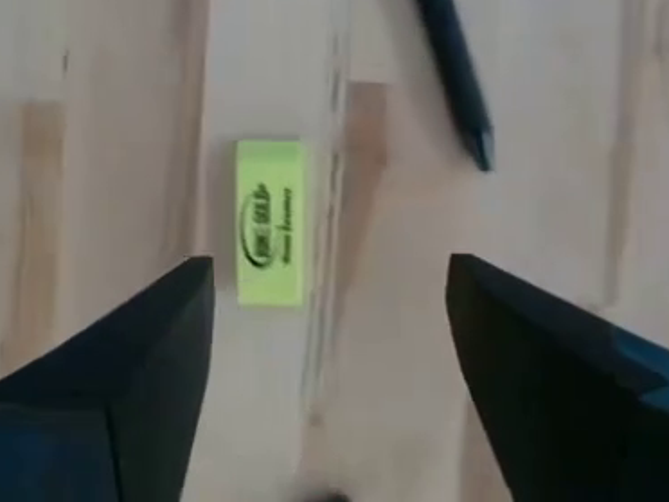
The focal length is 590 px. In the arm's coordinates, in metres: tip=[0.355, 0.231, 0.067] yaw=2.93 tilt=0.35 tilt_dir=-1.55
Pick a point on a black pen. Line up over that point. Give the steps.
Black pen: at (432, 8)
Going straight down, the gripper lands at: (336, 238)
Offset right in the picture ≈ 0.027 m
Offset up in the picture ≈ 0.068 m
Picture right, in the arm's axes = (cos(yaw), sin(yaw)) = (cos(2.93), sin(2.93)) = (-0.978, 0.210)
Picture up, in the arm's axes = (-sin(yaw), cos(yaw)) = (-0.210, -0.978)
Move = offset right × picture right + offset up × picture up = 0.027 × (-0.978, 0.210) + 0.068 × (-0.210, -0.978) = (-0.041, -0.061) m
New position = tip + move = (0.355, 0.231) + (-0.041, -0.061) = (0.314, 0.170) m
Length of the move = √((-0.041)² + (-0.061)²) = 0.073 m
Lined up before the move (within 0.02 m)? 0.073 ≥ 0.02, so no
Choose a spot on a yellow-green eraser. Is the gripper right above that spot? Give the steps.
Yellow-green eraser: at (270, 243)
Going straight down, the gripper lands at: (336, 238)
Offset right in the picture ≈ -0.020 m
Offset up in the picture ≈ -0.002 m
Picture right, in the arm's axes = (cos(yaw), sin(yaw)) = (cos(2.93), sin(2.93)) = (-0.978, 0.210)
Picture up, in the arm's axes = (-sin(yaw), cos(yaw)) = (-0.210, -0.978)
Move = offset right × picture right + offset up × picture up = -0.020 × (-0.978, 0.210) + (-0.002) × (-0.210, -0.978) = (0.020, -0.002) m
New position = tip + move = (0.355, 0.231) + (0.020, -0.002) = (0.375, 0.229) m
Length of the move = √(0.020² + (-0.002)²) = 0.02010 m
Lined up (within 0.02 m)? 0.02010 ≥ 0.02, so no
